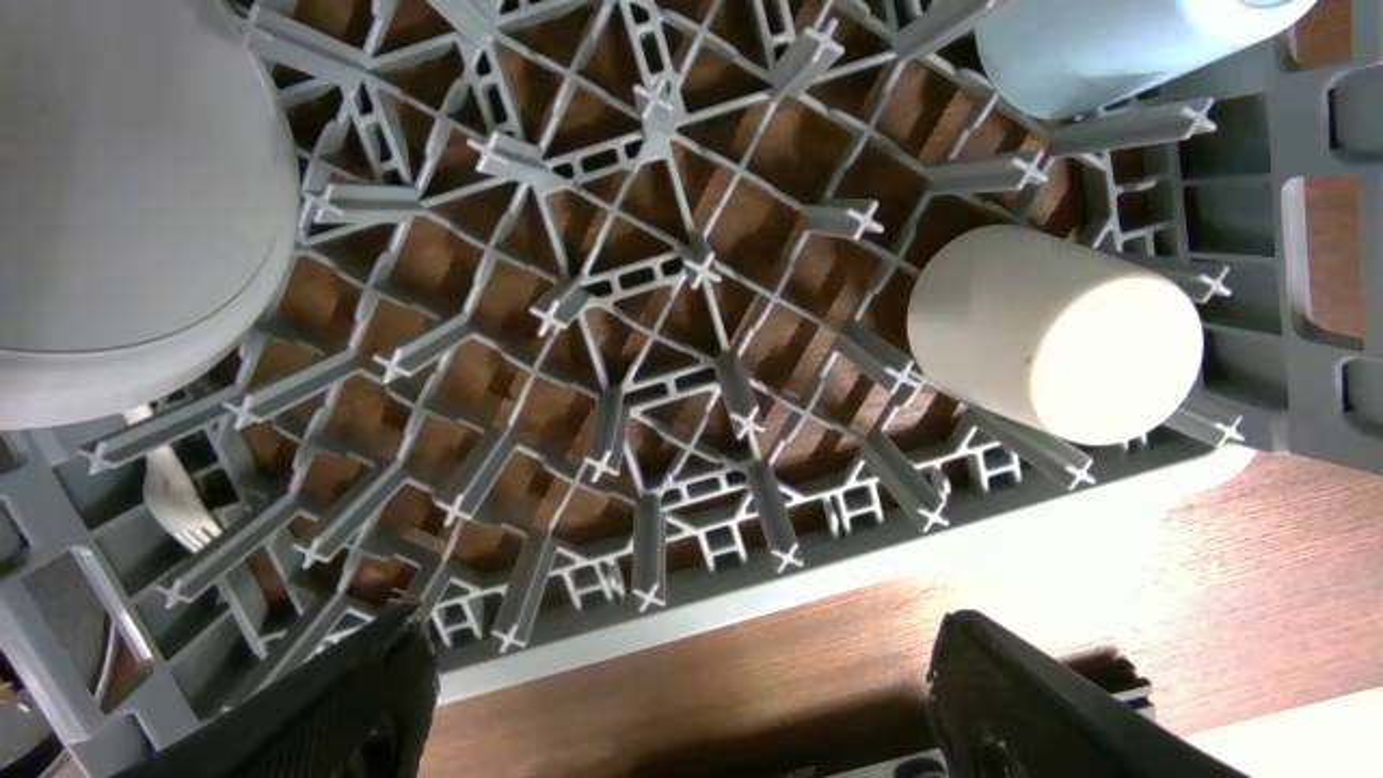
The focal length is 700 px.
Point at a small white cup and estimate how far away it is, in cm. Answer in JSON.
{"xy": [1053, 333], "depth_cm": 21.6}
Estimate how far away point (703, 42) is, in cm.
27.2
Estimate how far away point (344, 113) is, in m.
0.278
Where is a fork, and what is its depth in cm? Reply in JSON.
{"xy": [180, 511], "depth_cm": 30.3}
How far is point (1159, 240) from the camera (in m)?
0.304
